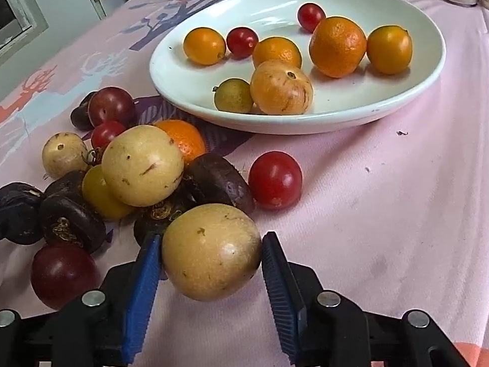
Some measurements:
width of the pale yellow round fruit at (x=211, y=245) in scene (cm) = 3.9
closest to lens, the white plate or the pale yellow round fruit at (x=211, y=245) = pale yellow round fruit
